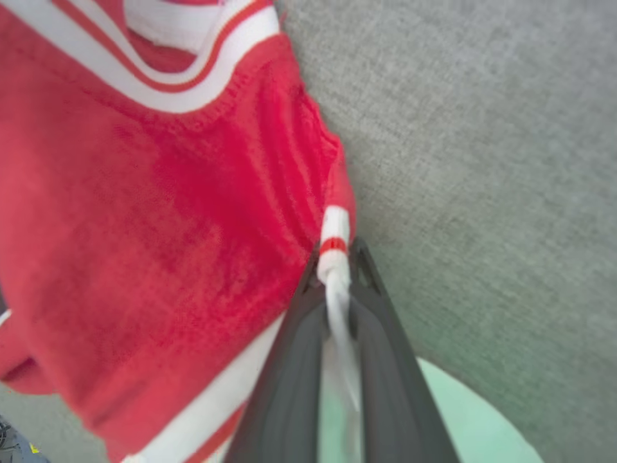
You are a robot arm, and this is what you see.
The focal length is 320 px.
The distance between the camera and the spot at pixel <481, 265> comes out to 0.09 m.
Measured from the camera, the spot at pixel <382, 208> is 0.09 m away.
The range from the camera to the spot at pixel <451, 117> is 0.08 m.
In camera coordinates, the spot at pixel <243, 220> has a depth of 0.10 m.
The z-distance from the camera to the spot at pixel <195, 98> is 0.10 m.
